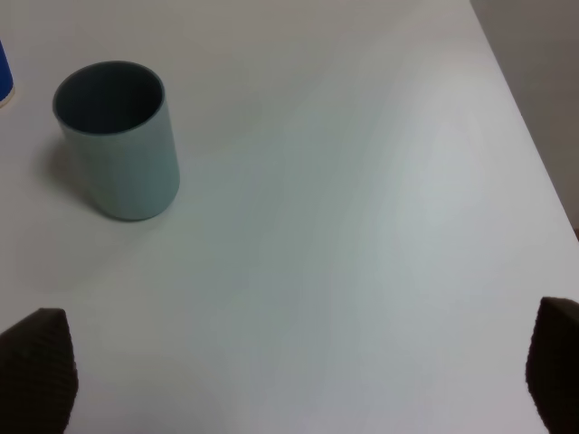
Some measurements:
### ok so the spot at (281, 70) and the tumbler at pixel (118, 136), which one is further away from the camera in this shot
the spot at (281, 70)

